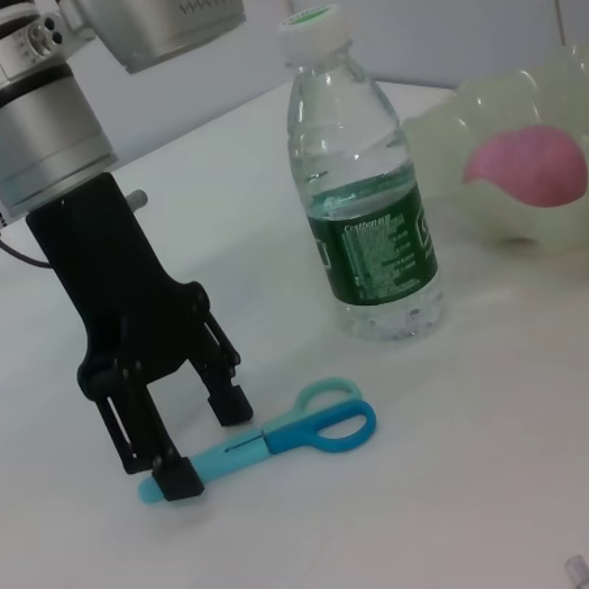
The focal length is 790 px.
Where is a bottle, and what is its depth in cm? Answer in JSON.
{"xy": [351, 167], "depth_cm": 39.0}
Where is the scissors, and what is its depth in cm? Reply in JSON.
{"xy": [297, 429], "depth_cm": 39.4}
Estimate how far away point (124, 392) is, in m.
0.346
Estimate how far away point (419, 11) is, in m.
0.730
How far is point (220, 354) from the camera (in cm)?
40.0
